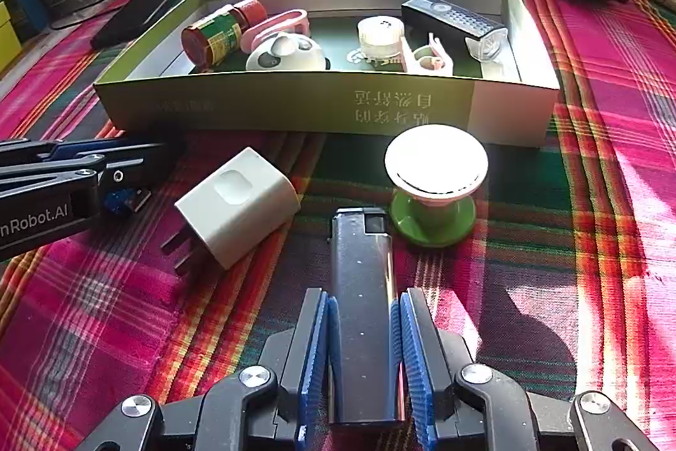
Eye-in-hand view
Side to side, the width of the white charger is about 3.8 cm.
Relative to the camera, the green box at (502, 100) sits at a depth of 15.2 cm.
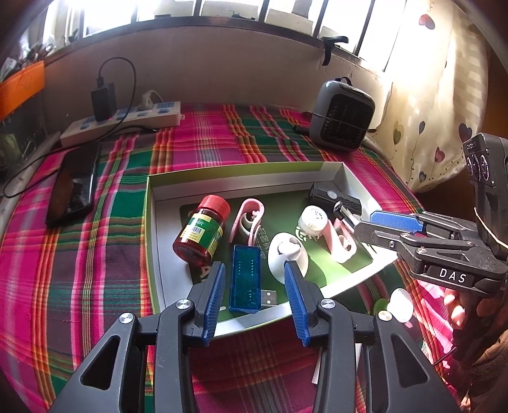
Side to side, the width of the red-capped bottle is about 2.8 cm.
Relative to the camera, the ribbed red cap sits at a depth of 16.1 cm.
